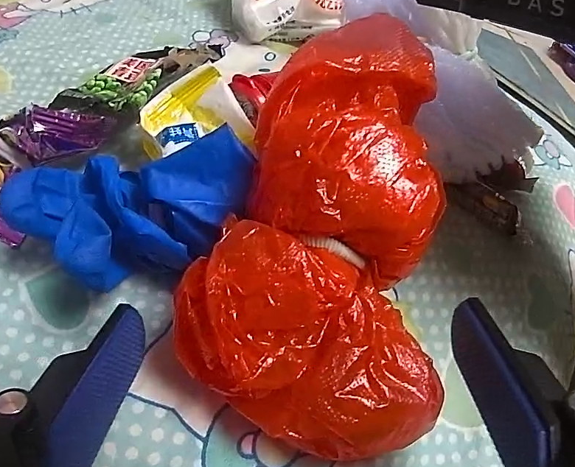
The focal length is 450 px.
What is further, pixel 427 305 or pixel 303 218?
pixel 427 305

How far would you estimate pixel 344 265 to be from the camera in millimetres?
109

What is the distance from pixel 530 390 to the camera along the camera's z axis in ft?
0.246

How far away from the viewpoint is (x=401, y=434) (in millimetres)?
101

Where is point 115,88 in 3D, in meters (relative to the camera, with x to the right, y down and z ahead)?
(-0.075, -0.061, 0.179)

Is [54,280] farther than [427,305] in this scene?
No

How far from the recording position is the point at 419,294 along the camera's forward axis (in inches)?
6.66

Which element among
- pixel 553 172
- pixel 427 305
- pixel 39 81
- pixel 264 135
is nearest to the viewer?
pixel 264 135

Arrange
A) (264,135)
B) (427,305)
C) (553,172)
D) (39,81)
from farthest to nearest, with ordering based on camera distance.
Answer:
(553,172) > (39,81) > (427,305) > (264,135)

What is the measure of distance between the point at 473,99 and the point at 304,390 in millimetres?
150

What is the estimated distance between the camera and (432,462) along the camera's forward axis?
12.5 cm

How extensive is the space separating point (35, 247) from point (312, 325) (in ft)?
0.342

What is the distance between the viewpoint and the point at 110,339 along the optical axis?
97 millimetres

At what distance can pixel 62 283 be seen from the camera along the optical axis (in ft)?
0.453

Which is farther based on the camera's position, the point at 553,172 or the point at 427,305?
the point at 553,172

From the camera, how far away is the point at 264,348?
99 mm

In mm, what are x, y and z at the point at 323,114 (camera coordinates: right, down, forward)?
(9, -31, 115)

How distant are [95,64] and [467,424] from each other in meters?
0.263

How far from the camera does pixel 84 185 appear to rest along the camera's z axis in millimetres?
125

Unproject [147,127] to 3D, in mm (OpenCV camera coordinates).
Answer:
(-52, -39, 159)

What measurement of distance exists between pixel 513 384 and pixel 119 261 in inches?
4.27

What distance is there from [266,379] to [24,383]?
0.242 feet

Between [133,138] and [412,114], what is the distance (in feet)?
0.358
